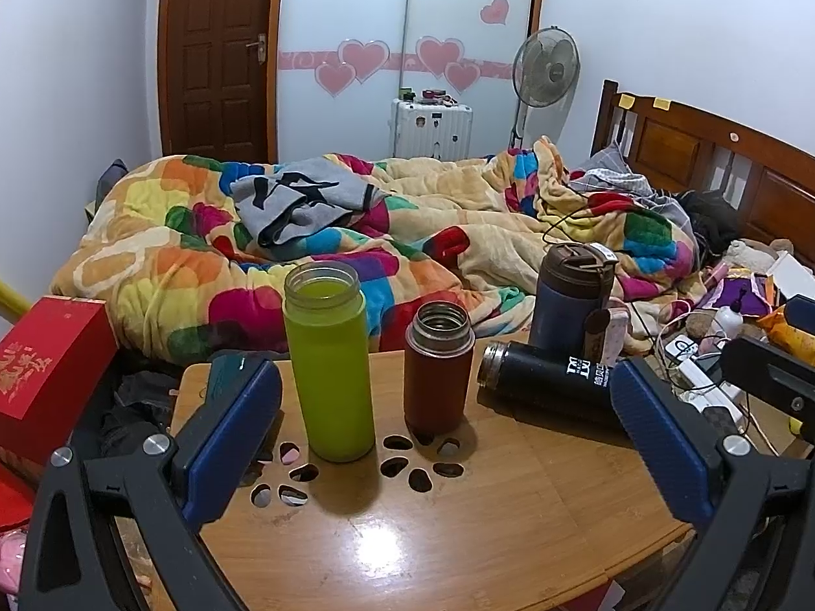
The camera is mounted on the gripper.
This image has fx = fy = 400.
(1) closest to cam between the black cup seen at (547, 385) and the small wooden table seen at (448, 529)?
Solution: Should be the small wooden table.
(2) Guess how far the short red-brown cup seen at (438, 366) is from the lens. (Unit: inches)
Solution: Somewhere near 12.6 inches.
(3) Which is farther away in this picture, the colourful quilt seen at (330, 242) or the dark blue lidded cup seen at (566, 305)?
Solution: The colourful quilt is deeper.
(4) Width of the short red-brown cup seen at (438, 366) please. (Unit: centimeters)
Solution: roughly 5.8 centimeters
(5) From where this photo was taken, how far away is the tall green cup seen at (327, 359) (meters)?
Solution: About 0.265 meters from the camera.
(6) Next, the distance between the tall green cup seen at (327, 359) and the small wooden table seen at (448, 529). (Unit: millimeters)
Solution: They're about 175 millimeters apart.
